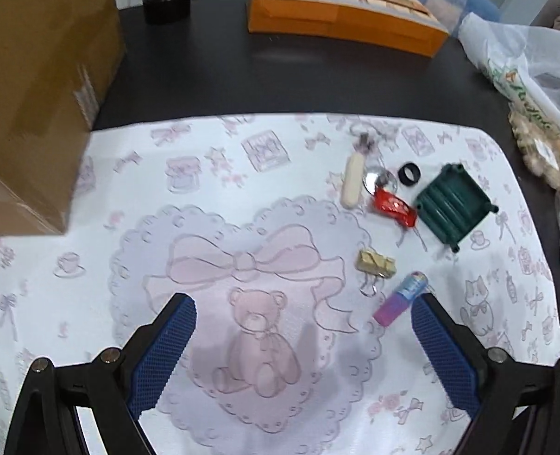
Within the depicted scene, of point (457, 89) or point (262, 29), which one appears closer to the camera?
point (262, 29)

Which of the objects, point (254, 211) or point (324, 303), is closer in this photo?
point (324, 303)

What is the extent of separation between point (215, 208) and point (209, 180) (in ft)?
0.090

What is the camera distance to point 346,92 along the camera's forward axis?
0.997 feet

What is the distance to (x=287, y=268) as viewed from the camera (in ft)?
0.718

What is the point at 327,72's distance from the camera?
1.029 feet

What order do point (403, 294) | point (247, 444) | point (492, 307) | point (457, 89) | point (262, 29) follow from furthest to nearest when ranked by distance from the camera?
point (457, 89) > point (262, 29) > point (492, 307) > point (403, 294) > point (247, 444)

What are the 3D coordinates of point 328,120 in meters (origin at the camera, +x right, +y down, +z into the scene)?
(0.050, -0.112, 0.281)

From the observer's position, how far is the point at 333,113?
0.287m

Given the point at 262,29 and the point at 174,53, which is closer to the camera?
the point at 174,53

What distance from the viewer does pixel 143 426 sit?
0.515ft

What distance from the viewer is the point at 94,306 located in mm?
184

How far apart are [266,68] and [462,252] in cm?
30.1

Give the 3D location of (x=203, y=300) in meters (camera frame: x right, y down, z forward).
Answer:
(-0.057, 0.054, 0.201)

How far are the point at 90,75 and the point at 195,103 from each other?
12.2 cm

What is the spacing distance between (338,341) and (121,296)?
6.70 inches

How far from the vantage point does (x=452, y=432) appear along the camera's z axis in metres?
0.176

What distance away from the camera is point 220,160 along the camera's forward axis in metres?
0.245

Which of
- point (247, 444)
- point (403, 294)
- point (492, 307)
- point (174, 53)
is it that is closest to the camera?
point (247, 444)

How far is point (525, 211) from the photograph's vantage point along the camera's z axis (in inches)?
11.18

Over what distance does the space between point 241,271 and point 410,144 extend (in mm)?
228

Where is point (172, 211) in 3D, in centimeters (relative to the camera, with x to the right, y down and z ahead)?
(-8.8, -1.2, 22.2)

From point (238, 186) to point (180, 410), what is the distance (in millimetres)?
187
